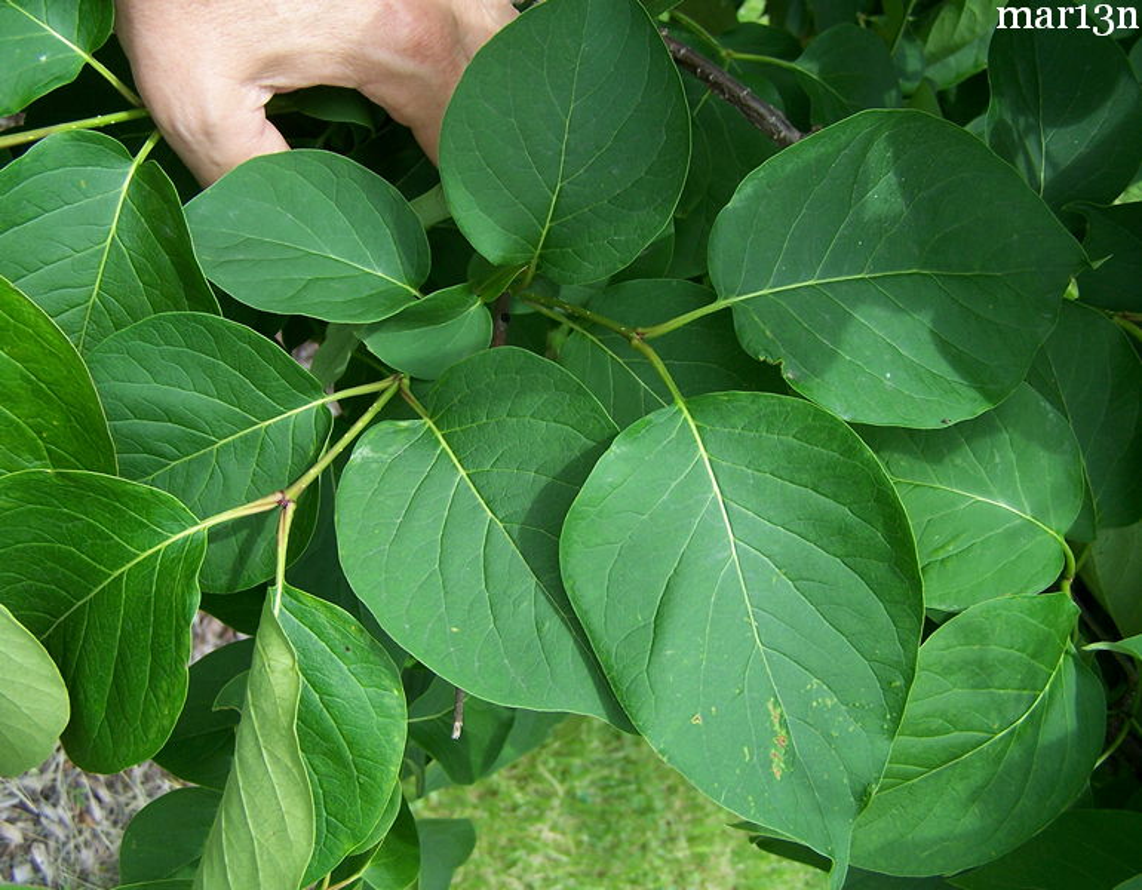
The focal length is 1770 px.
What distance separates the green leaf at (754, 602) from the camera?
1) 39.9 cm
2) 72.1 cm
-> 1)
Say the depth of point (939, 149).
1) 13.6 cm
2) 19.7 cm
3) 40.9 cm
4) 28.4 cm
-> 3)
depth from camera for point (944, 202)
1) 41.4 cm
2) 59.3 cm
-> 1)
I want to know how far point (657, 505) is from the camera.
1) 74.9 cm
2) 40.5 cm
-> 2)
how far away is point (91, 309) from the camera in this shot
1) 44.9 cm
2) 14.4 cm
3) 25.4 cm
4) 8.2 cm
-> 1)
